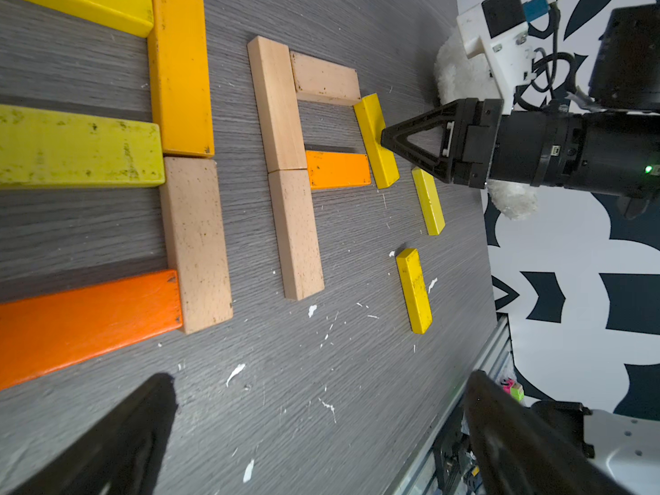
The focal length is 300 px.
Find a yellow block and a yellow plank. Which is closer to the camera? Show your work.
Yellow block: at (368, 110), depth ≈ 30.3 cm
Yellow plank: at (24, 138), depth ≈ 11.9 cm
Depths: 11.9 < 30.3
Answer: yellow plank
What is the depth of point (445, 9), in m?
0.57
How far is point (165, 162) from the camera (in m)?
0.16
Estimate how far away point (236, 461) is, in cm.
18.9
